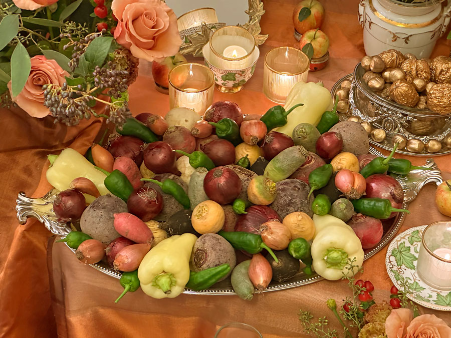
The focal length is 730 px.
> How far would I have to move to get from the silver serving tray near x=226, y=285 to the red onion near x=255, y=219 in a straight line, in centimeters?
That's roughly 10.6 centimeters.
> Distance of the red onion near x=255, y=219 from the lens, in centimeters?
Looks like 108.2 centimeters.
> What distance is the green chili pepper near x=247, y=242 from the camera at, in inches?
Close to 41.2 inches.
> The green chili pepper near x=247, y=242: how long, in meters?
Around 0.094 meters long.
